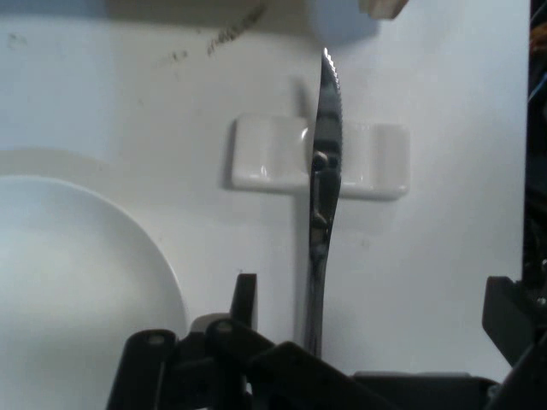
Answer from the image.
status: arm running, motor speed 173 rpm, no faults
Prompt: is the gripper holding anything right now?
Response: no, it looks open and empty

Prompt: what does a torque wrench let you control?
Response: it lets you control how tightly you turn a bolt or nut.

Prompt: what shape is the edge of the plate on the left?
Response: it's curved, like part of a circle.

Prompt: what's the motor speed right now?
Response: the motor speed is 173 rpm.

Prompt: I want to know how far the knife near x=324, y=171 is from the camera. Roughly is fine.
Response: 29 cm

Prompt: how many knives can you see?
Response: just one

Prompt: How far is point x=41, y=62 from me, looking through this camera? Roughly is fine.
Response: 30 cm

